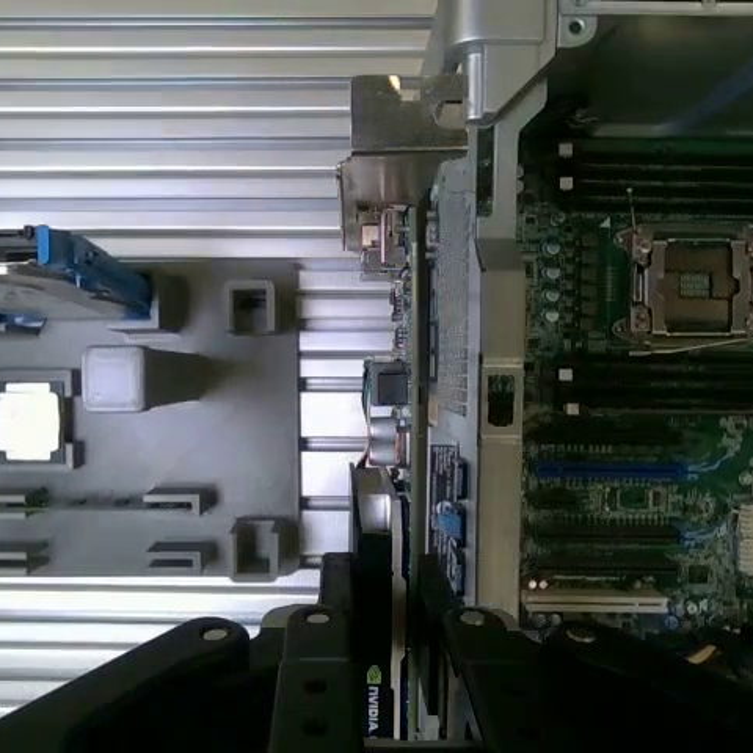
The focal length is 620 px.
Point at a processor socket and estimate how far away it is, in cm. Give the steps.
Location: (698, 278)
Edges: (694, 226), (694, 341)
Size in pixels = 341 - 226 = 115 px
Actual size ≈ 7.1 cm
Depth = focal length · actual size / size in pixels = 620 · 7.1 / 115 = 38.3 cm
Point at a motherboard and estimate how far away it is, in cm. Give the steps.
Location: (680, 502)
Edges: (679, 141), (679, 629)
Size in pixels = 629 - 141 = 488 px
Actual size ≈ 30.3 cm
Depth = focal length · actual size / size in pixels = 620 · 30.3 / 488 = 38.5 cm
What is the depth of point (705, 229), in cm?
38.0
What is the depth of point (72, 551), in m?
0.405
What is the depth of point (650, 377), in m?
0.382
